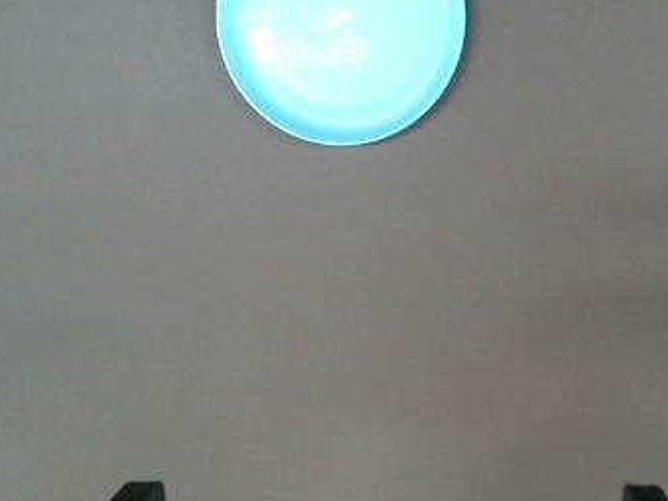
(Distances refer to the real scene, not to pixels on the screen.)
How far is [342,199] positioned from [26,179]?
0.837ft

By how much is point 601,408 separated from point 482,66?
0.290m

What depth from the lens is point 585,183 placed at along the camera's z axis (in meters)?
0.574

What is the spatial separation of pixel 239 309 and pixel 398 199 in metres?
0.158

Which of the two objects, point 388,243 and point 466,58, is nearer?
point 466,58

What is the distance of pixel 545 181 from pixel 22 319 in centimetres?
44.2

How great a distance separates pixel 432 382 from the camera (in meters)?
0.625

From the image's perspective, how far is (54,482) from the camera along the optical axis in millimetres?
700

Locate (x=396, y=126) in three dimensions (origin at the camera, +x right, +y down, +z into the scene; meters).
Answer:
(0.048, -0.094, 0.581)

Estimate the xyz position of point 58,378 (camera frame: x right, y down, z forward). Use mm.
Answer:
(-227, 107, 681)

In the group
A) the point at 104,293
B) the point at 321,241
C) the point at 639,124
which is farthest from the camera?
the point at 104,293

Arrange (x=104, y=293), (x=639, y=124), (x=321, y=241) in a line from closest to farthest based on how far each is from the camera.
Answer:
(x=639, y=124) < (x=321, y=241) < (x=104, y=293)

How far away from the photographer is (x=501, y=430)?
0.623 meters

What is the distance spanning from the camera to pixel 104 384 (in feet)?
2.216

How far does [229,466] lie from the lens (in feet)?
2.198

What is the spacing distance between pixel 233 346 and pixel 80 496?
0.640ft

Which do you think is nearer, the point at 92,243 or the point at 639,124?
the point at 639,124

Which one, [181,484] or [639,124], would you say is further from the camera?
[181,484]

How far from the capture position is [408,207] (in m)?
0.602

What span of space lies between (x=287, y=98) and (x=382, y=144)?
0.080 metres

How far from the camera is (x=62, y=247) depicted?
2.160 feet

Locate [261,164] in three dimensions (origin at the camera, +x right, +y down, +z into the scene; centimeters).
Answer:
(-5.5, -6.8, 61.7)

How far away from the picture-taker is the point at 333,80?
589mm
